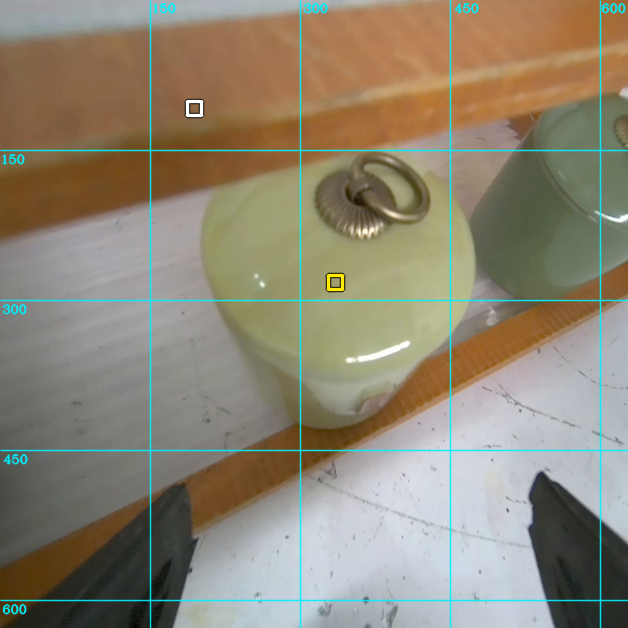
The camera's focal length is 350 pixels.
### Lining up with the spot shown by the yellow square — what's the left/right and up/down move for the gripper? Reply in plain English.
0.7 cm left and 5.3 cm up to line up with the spot shown by the yellow square.

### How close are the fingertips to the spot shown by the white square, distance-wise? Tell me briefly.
9.2 cm, roughly.

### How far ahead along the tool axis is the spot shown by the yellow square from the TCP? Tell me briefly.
The spot shown by the yellow square: 1.8 cm.

